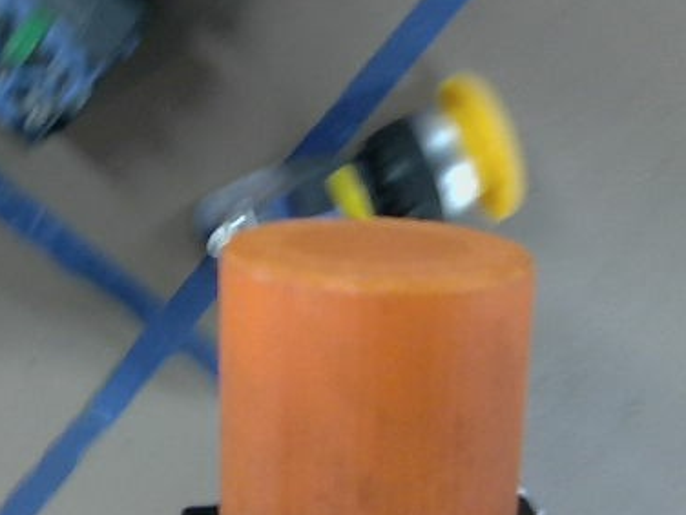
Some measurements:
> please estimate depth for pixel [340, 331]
111 millimetres.
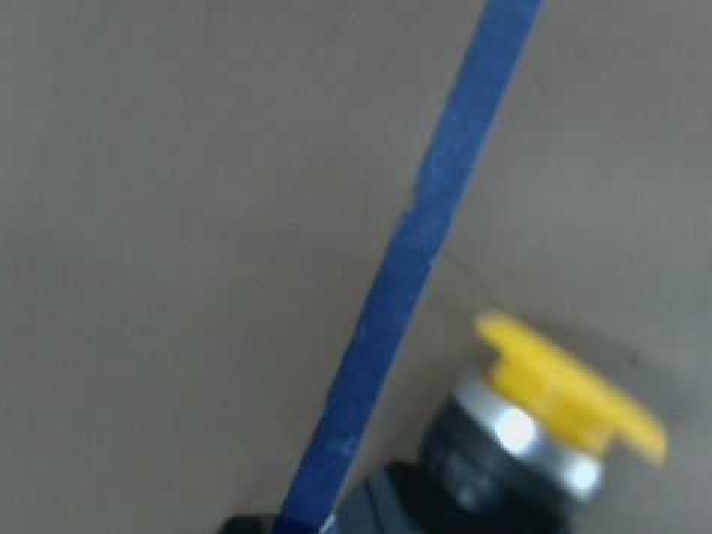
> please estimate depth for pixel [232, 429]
139 millimetres.
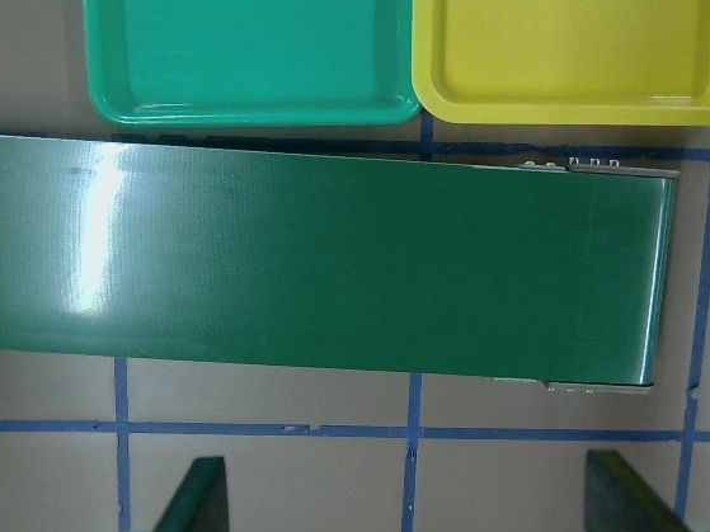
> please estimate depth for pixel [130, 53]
450 millimetres.
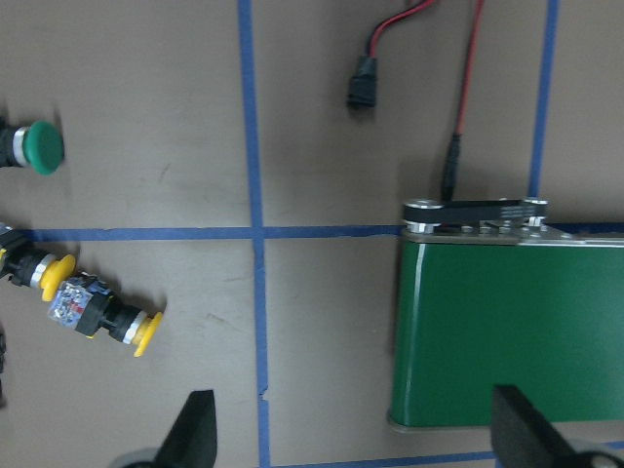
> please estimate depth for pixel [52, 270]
332 millimetres.
